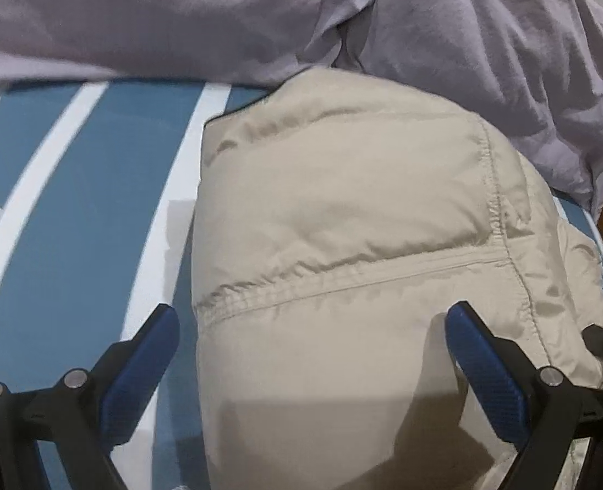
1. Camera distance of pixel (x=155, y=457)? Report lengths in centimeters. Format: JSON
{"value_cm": 15.2}
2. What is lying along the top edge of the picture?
It is a greyish-purple, wrinkled piece of fabric.
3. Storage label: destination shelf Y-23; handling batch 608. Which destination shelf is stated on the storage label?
The stated destination shelf is Y-23.
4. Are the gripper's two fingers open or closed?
Open
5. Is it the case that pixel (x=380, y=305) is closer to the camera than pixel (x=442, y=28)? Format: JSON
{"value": true}
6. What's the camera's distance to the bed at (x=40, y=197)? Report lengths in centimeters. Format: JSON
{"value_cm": 20.2}
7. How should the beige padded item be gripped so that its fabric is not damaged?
Gently, without snagging the stitching
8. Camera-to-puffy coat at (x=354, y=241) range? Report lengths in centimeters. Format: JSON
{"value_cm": 12.2}
